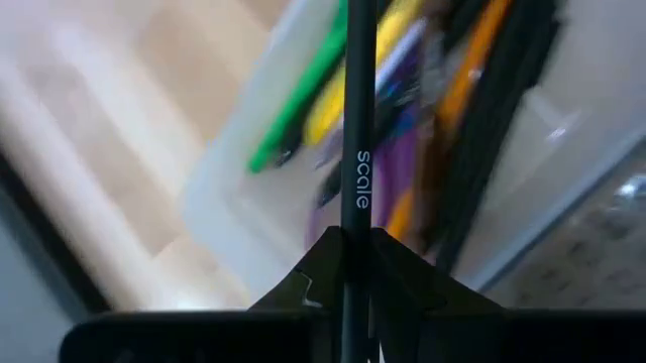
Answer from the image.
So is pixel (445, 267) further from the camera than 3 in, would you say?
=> Yes
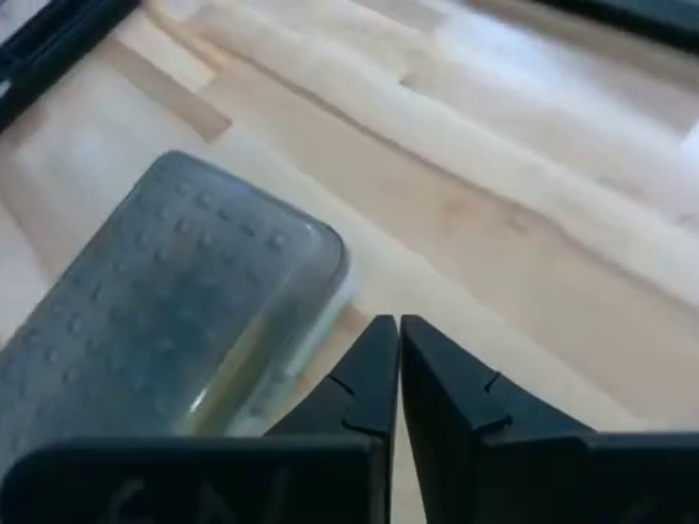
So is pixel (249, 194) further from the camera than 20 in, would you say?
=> No
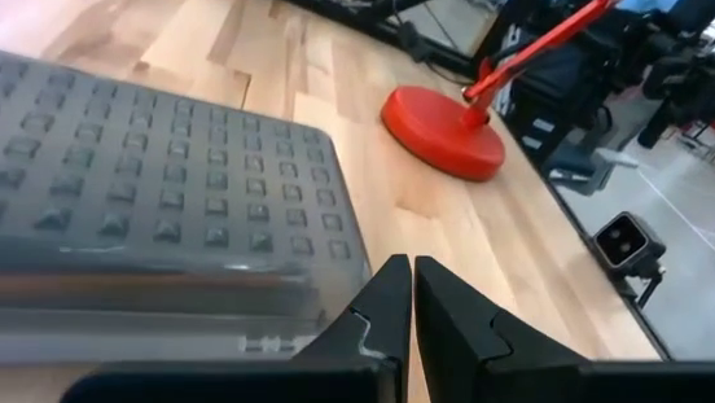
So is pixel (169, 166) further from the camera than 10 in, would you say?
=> No
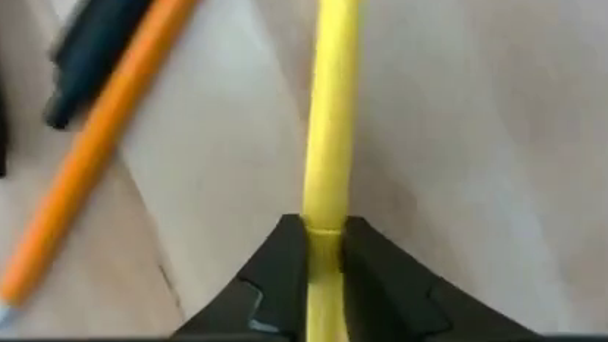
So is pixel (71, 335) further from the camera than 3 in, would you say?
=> Yes
